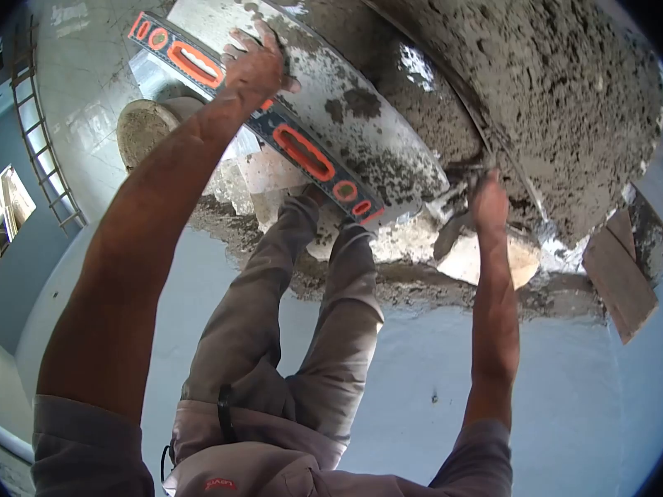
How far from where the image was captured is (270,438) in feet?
1.141

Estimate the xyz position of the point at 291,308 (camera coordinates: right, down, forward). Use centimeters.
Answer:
(-14.5, 21.9, 90.7)

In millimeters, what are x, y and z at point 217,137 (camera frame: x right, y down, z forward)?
(-101, -101, 197)

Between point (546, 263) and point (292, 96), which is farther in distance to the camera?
point (546, 263)

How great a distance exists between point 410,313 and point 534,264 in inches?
17.54

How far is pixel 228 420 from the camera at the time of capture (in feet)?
1.063

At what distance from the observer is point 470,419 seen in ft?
0.740

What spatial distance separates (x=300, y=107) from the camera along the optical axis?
36.5 centimetres

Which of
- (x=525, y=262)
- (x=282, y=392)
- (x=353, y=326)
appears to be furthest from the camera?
(x=525, y=262)

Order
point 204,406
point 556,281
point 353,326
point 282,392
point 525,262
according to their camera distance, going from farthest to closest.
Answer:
1. point 556,281
2. point 525,262
3. point 353,326
4. point 282,392
5. point 204,406

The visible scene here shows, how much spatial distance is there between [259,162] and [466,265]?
64.2 centimetres

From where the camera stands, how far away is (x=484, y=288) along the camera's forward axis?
13.31 inches

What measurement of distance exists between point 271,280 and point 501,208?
0.479 meters

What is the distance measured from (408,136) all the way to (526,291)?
79.0cm

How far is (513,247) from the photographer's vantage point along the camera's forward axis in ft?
1.827

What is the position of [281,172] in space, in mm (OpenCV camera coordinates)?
(-140, -216, 688)

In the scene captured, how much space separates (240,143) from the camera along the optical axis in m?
0.588

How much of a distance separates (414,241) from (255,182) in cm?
59.1

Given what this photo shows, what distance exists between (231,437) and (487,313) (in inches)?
17.90

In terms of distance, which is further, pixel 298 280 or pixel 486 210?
pixel 298 280

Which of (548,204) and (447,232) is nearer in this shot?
(548,204)

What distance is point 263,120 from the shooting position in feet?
1.184

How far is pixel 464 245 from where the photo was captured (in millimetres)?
592
